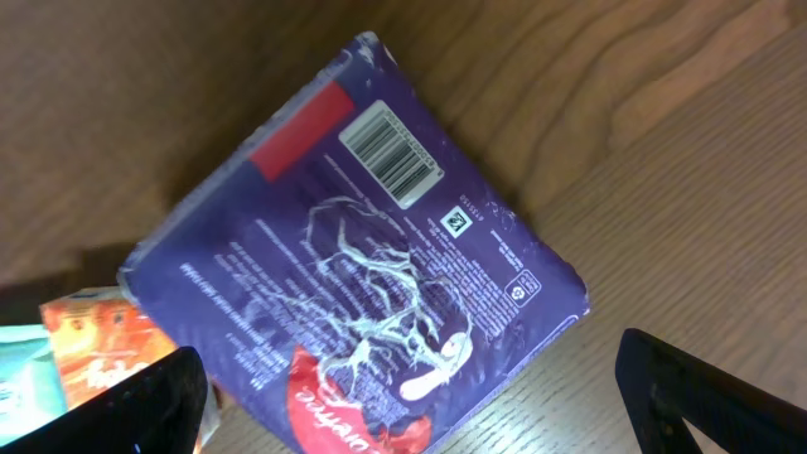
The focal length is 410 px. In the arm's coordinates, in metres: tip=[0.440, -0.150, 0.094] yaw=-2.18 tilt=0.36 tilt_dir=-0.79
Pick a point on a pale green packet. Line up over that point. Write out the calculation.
Pale green packet: pixel (23, 338)
Where the gripper would land: (390, 312)
Offset right in the image: about -0.159 m
Offset up in the image: about -0.022 m
Image right, in the arm's axes = (cos(yaw), sin(yaw)) = (cos(-2.18), sin(-2.18)) = (-0.572, -0.820)
Image up, in the arm's axes = (-sin(yaw), cos(yaw)) = (0.820, -0.572)
Move = offset right * image right + offset up * image up = -0.159 * (-0.572, -0.820) + (-0.022) * (0.820, -0.572) = (0.073, 0.143) m
New position = tip + move = (0.440, -0.150) + (0.073, 0.143) = (0.513, -0.007) m
Length of the move = sqrt(0.073^2 + 0.143^2) = 0.161 m
Already lined up (within 0.02 m)? 0.161 >= 0.02, so no
